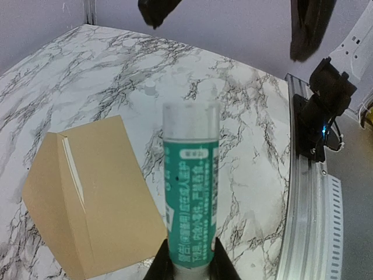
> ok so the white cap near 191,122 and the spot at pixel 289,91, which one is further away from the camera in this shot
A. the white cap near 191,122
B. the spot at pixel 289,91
B
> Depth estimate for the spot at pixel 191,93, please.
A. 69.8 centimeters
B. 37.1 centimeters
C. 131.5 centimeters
B
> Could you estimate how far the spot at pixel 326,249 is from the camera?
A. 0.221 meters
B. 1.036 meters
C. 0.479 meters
A
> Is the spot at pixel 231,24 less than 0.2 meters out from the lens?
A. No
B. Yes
A
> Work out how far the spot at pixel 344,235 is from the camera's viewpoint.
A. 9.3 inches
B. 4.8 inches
A
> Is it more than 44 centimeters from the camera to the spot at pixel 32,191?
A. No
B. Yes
A
